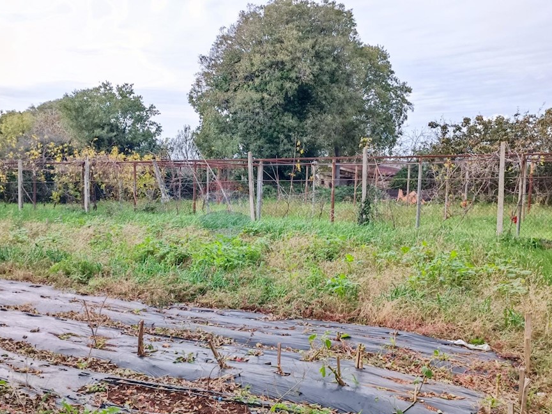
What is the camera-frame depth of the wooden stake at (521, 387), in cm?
341.6
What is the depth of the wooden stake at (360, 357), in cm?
427.3
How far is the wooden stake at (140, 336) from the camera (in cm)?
457.8
